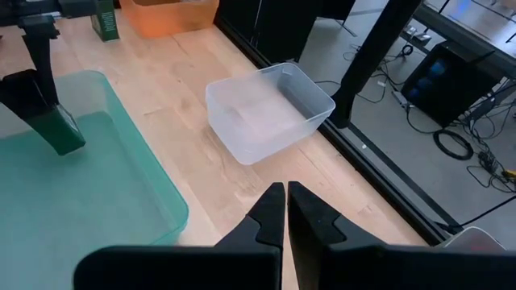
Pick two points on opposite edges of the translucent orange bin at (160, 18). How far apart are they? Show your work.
True span ≈ 17.4 cm
Opposite edges: (128, 18), (213, 18)
Span in pixels = 213 - 128 = 85 px
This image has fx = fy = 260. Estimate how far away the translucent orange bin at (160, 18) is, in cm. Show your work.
Distance = focal length × true span / span in pixels = 260 × 17.4 / 85 = 53.2 cm
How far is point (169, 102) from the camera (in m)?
0.433
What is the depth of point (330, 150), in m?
0.454
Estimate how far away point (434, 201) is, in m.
1.594
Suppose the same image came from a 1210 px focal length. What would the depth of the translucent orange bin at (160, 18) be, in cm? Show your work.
Distance = focal length × true span / span in pixels = 1210 × 17.4 / 85 = 247.7 cm
